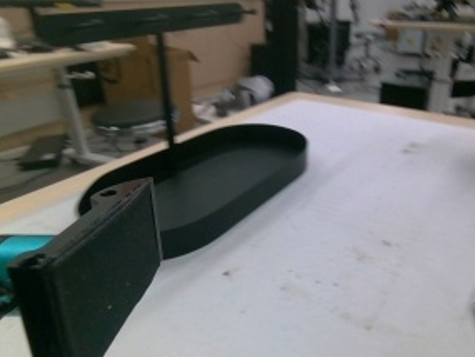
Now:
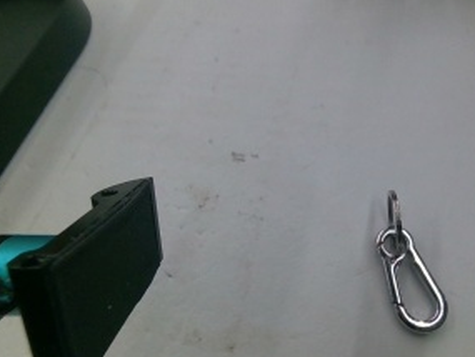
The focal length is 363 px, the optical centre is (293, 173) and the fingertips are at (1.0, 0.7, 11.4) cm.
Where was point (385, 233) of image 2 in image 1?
out of view
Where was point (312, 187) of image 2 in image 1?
[433, 268]
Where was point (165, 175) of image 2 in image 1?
[340, 239]
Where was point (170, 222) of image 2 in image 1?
[341, 261]
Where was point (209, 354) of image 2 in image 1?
[353, 326]
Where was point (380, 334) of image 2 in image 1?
[472, 353]
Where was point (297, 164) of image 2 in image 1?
[425, 255]
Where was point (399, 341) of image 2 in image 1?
out of view
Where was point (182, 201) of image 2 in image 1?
[348, 253]
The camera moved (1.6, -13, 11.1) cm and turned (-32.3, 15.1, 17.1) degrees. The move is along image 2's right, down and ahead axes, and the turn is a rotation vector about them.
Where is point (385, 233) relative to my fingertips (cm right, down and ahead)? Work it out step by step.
In image 1: out of view, so can't triangulate
Depth ~ 18.1 cm
Right of the camera = (x - centre x) * depth / focal length = (385 - 293) * 18.1 / 363 = 4.6 cm
Down from the camera = (y - centre y) * depth / focal length = (233 - 173) * 18.1 / 363 = 3.0 cm
Offset = (right, down, depth) - fingertips = (4.6, 3.0, 18.1) - (1.0, 0.7, 11.4) = (3.6, 2.3, 6.7) cm
Would the fingertips close on that exact spot? no
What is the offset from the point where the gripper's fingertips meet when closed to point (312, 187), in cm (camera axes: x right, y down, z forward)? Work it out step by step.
In image 1: (433, 268)
Lens distortion: small
Corrected for the turn = (433, 268) rotated by (32.3, -15.1, -17.1) degrees = (323, 29)
Parallax in y = 29 - 187 = -158 px
Pixels from centre = 29 - 173 = -144 px
Depth = (focal length * move down - pixels from centre * move ahead) / parallax = (363 * (-13) - (-144) * 11.1) / (-158) = (-4719 - (-1598.4)) / (-158) = -3120.6 / (-158) = 19.8 cm
Right of the camera = (x - centre x) * depth / focal length = (312 - 293) * 19.8 / 363 = 1.0 cm
Down from the camera = (y - centre y) * depth / focal length = (187 - 173) * 19.8 / 363 = 0.8 cm
Offset = (right, down, depth) - fingertips = (1.0, 0.8, 19.8) - (1.0, 0.7, 11.4) = (0.0, 0.1, 8.4) cm
Would the fingertips close on that exact spot? no
